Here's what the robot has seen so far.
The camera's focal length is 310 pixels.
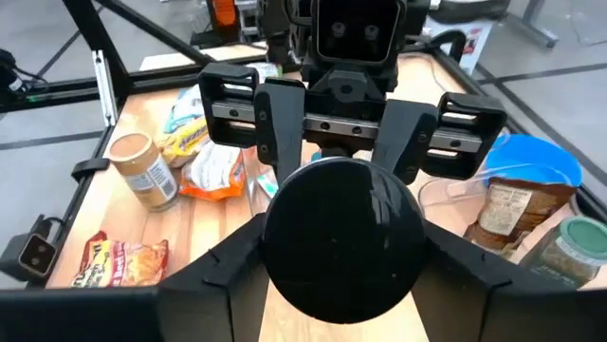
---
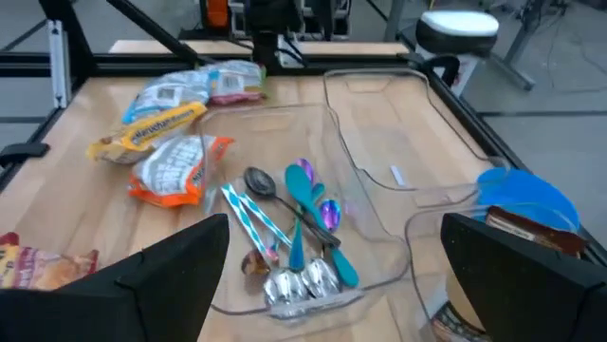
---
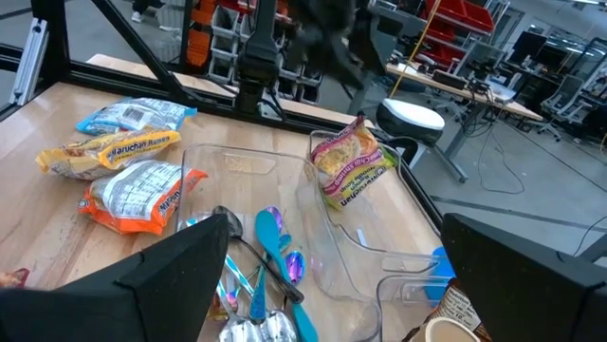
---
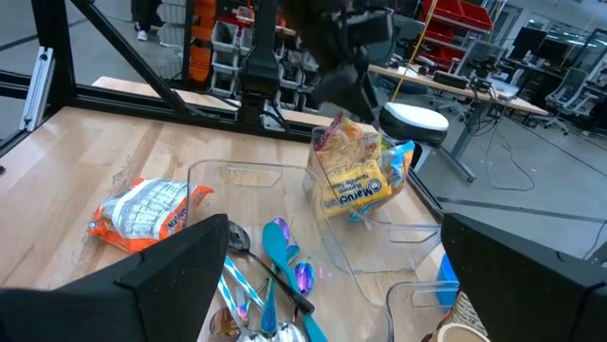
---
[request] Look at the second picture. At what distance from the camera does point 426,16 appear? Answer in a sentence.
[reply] From the lens, point 426,16 is about 72.6 inches away.
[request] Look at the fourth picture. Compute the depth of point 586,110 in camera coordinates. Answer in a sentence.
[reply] Point 586,110 appears at a camera distance of 190.7 inches.
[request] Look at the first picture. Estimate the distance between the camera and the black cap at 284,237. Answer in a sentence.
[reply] The depth of the black cap at 284,237 is 3.4 inches.
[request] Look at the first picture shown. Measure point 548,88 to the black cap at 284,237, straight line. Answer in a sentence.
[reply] Point 548,88 and the black cap at 284,237 sit about 101.9 inches from each other.
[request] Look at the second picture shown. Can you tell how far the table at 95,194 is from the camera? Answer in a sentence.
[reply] The table at 95,194 sits 16.3 inches from the camera.
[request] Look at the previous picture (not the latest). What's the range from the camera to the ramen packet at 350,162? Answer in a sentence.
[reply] The scene depth at the ramen packet at 350,162 is 19.2 inches.
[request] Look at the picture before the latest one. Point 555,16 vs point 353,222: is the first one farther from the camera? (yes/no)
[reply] Yes
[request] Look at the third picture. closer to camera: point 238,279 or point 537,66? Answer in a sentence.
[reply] Of point 238,279 and point 537,66, the camera is closer to point 238,279.
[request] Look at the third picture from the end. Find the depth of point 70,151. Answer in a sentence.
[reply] The estimated depth of point 70,151 from the camera is 18.6 inches.
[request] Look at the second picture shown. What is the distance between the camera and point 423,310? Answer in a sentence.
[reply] From where the picture was taken, point 423,310 is about 12.8 inches away.
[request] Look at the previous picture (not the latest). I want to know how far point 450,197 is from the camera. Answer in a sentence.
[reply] The range from the camera to point 450,197 is 99.6 inches.
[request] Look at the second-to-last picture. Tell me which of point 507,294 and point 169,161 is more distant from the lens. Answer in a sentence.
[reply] Seen from the camera, of point 507,294 and point 169,161 the further one is point 169,161.
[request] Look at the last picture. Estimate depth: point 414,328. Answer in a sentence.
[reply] Point 414,328 has a depth from the camera of 15.1 inches.
